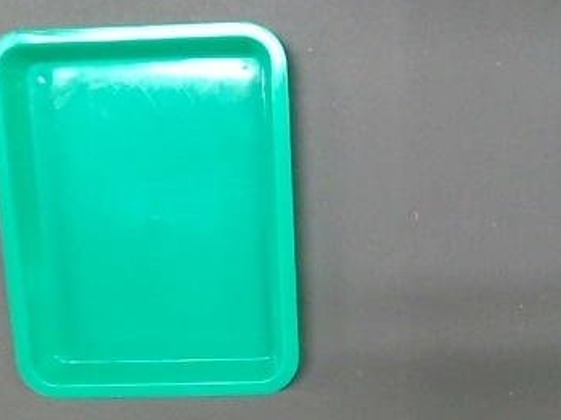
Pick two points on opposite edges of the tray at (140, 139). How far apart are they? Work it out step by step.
Actual size ~ 32.9 cm
Opposite edges: (134, 28), (148, 394)
Apparent size = sqrt((148 - 134)**2 + (394 - 28)**2) = 366 px
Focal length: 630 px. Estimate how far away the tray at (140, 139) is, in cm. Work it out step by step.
Distance = focal length * actual size / apparent size = 630 * 32.9 / 366 = 56.6 cm
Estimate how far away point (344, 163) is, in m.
0.566
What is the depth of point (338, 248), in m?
0.579
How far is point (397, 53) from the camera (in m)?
0.550
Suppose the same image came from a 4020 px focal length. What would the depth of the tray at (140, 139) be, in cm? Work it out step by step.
Distance = focal length * actual size / apparent size = 4020 * 32.9 / 366 = 361.4 cm
